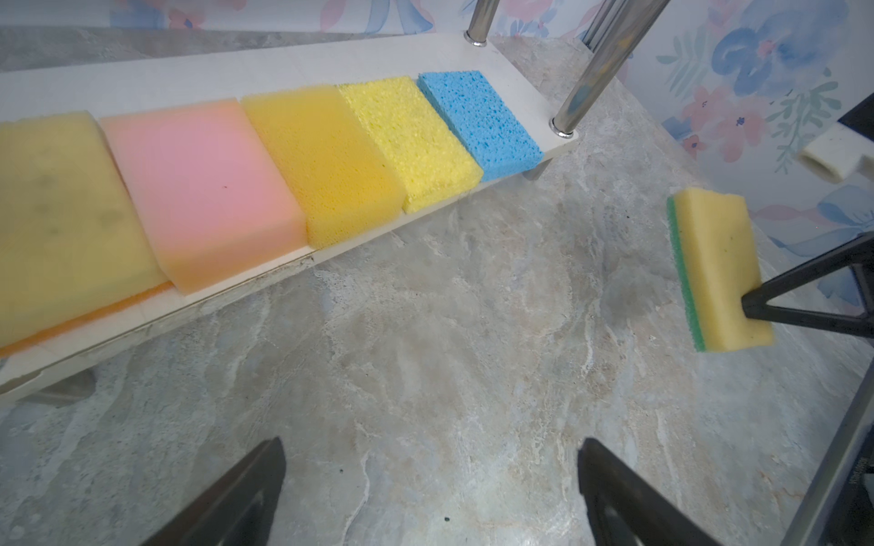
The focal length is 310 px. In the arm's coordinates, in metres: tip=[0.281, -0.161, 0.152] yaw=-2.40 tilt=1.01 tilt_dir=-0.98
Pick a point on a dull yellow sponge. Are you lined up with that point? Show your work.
Dull yellow sponge: pixel (77, 258)
Going straight down, the gripper lands at: (378, 467)
Error right in the picture ≈ -0.155 m
Error up in the picture ≈ 0.078 m
Picture right, in the arm's axes = (cos(yaw), sin(yaw)) = (cos(-2.40), sin(-2.40)) = (-0.737, -0.675)
Picture up, in the arm's axes = (-sin(yaw), cos(yaw)) = (0.675, -0.737)
Move = error right × picture right + error up × picture up = -0.155 × (-0.737, -0.675) + 0.078 × (0.675, -0.737) = (0.167, 0.047) m
Goal = tip + move = (0.281, -0.161) + (0.167, 0.047) = (0.448, -0.114) m
Distance to move = √(0.167² + 0.047²) = 0.173 m
Lined up (within 0.02 m)? 0.173 ≥ 0.02, so no
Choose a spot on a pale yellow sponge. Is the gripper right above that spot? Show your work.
Pale yellow sponge: pixel (432, 162)
Going straight down, the gripper lands at: (378, 467)
Error right in the picture ≈ 0.019 m
Error up in the picture ≈ 0.197 m
Picture right, in the arm's axes = (cos(yaw), sin(yaw)) = (cos(-2.40), sin(-2.40)) = (-0.737, -0.675)
Picture up, in the arm's axes = (-sin(yaw), cos(yaw)) = (0.675, -0.737)
Move = error right × picture right + error up × picture up = 0.019 × (-0.737, -0.675) + 0.197 × (0.675, -0.737) = (0.119, -0.158) m
Goal = tip + move = (0.281, -0.161) + (0.119, -0.158) = (0.400, -0.319) m
Distance to move = √(0.119² + (-0.158)²) = 0.198 m
Lined up (within 0.02 m)? 0.198 ≥ 0.02, so no
